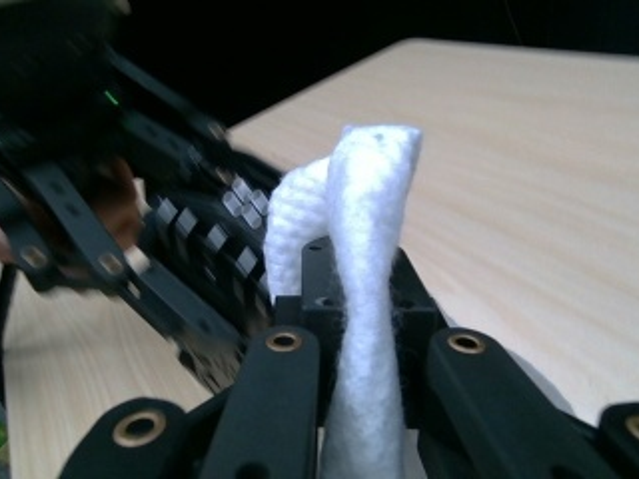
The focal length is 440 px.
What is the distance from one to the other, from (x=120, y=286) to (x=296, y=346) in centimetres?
9.0

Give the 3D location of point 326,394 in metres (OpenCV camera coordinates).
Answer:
(0.001, 0.027, 0.077)

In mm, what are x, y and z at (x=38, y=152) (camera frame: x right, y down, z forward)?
(-96, -30, 144)

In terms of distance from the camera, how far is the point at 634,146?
0.326 metres

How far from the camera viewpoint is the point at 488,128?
0.397m

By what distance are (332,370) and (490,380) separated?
0.028 metres

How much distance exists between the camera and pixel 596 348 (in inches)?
8.41

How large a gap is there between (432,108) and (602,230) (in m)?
0.233

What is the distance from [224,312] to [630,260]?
232 millimetres

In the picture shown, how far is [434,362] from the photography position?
6.8 cm

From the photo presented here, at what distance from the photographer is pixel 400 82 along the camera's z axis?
1.735ft

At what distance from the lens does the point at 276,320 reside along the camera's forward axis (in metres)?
0.086

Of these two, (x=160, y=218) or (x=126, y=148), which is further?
(x=126, y=148)

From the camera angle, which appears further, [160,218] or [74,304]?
[74,304]

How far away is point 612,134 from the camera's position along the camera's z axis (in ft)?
1.128

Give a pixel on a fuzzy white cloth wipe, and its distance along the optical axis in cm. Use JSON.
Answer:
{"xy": [368, 290], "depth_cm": 8.3}

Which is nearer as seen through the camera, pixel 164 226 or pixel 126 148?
pixel 164 226

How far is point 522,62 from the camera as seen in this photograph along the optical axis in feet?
1.593
